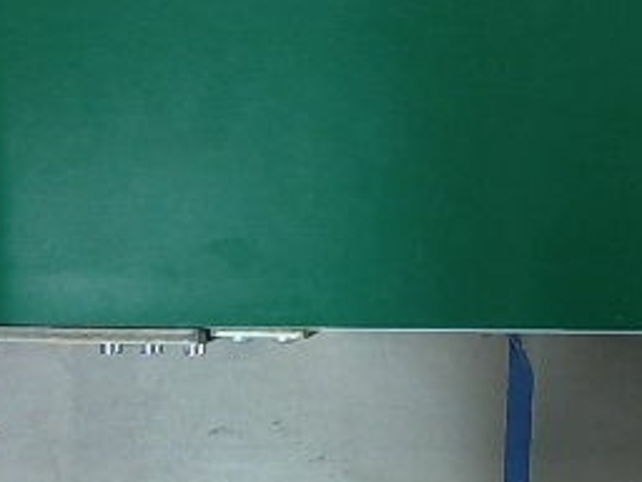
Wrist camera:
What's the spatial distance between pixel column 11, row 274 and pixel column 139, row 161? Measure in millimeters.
Approximately 57mm.
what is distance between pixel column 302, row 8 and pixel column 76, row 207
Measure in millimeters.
Approximately 99mm.
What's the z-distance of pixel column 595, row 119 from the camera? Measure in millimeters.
Approximately 381mm.
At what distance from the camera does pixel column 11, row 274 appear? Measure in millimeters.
Approximately 402mm.
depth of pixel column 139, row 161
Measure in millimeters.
Approximately 398mm.
